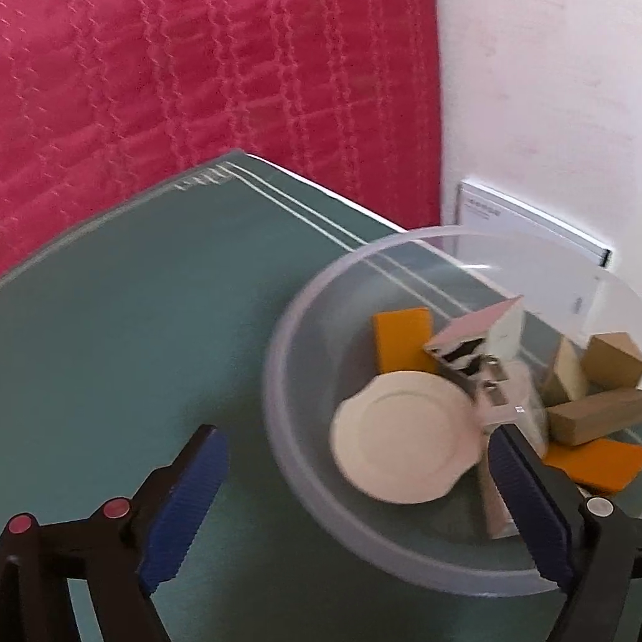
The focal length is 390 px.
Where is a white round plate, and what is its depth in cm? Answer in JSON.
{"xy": [395, 446], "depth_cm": 16.2}
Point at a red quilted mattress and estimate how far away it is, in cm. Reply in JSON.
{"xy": [108, 71], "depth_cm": 36.0}
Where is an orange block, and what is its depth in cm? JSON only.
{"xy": [401, 336], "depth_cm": 20.5}
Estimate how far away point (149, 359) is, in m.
0.237
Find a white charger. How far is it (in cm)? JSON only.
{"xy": [514, 405], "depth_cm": 14.3}
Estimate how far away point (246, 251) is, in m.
0.319
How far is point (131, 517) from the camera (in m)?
0.064
